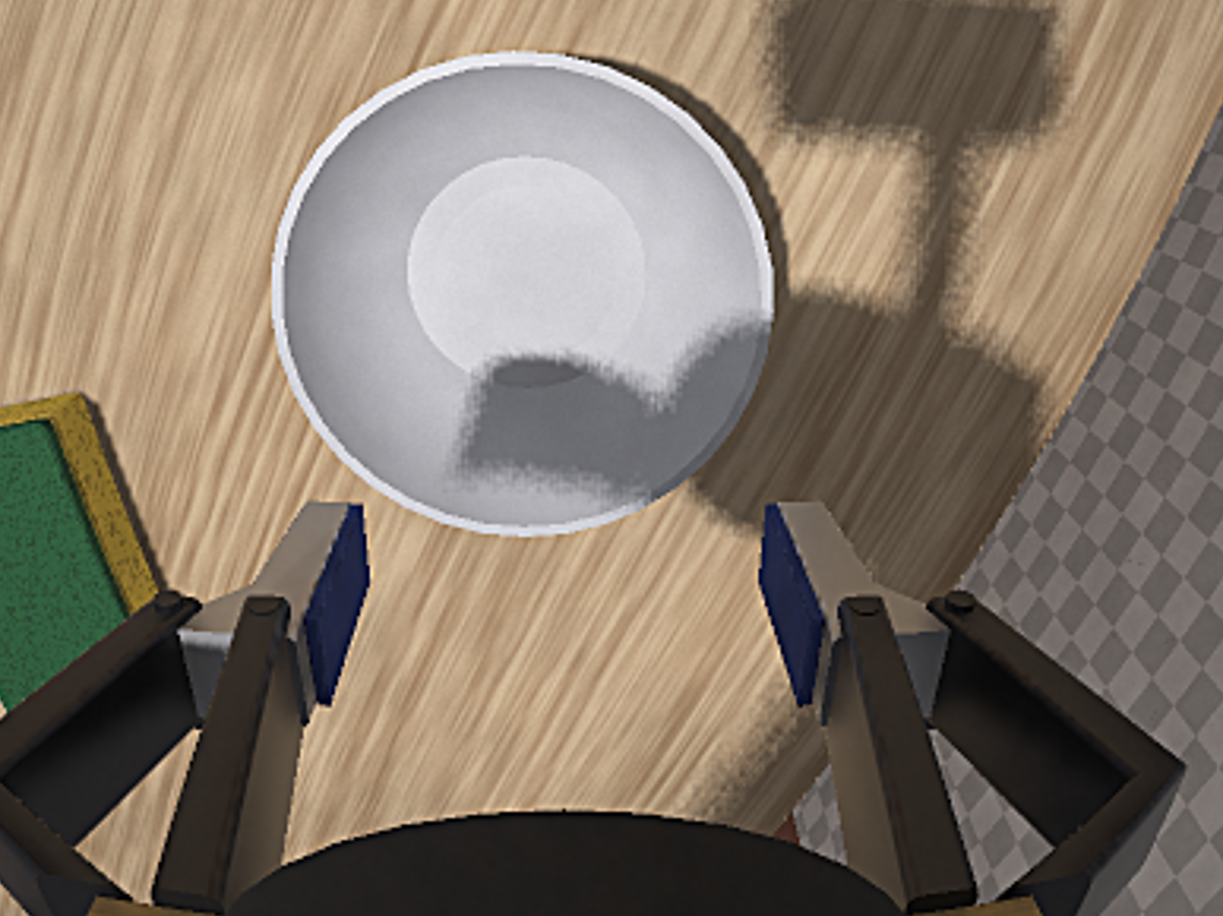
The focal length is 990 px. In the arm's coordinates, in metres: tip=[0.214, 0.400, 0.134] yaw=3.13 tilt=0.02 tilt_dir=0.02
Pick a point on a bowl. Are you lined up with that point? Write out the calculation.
Bowl: at (523, 295)
Where the gripper would land: (570, 345)
Error right in the image ≈ -0.014 m
Error up in the image ≈ 0.015 m
Image right, in the arm's axes = (cos(yaw), sin(yaw)) = (cos(3.13), sin(3.13)) = (-1.000, 0.012)
Image up, in the arm's axes = (-sin(yaw), cos(yaw)) = (-0.012, -1.000)
Move = error right × image right + error up × image up = -0.014 × (-1.000, 0.012) + 0.015 × (-0.012, -1.000) = (0.014, -0.015) m
New position = tip + move = (0.214, 0.400) + (0.014, -0.015) = (0.228, 0.385) m
Length of the move = √(0.014² + (-0.015)²) = 0.021 m
Lined up (within 0.02 m)? 0.021 ≥ 0.02, so no
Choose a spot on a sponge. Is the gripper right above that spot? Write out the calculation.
Sponge: at (23, 535)
Where the gripper would land: (570, 345)
Error right in the image ≈ -0.173 m
Error up in the image ≈ -0.058 m
Image right, in the arm's axes = (cos(yaw), sin(yaw)) = (cos(3.13), sin(3.13)) = (-1.000, 0.012)
Image up, in the arm's axes = (-sin(yaw), cos(yaw)) = (-0.012, -1.000)
Move = error right × image right + error up × image up = -0.173 × (-1.000, 0.012) + (-0.058) × (-0.012, -1.000) = (0.174, 0.056) m
New position = tip + move = (0.214, 0.400) + (0.174, 0.056) = (0.388, 0.456) m
Length of the move = √(0.174² + 0.056²) = 0.183 m
Lined up (within 0.02 m)? 0.183 ≥ 0.02, so no
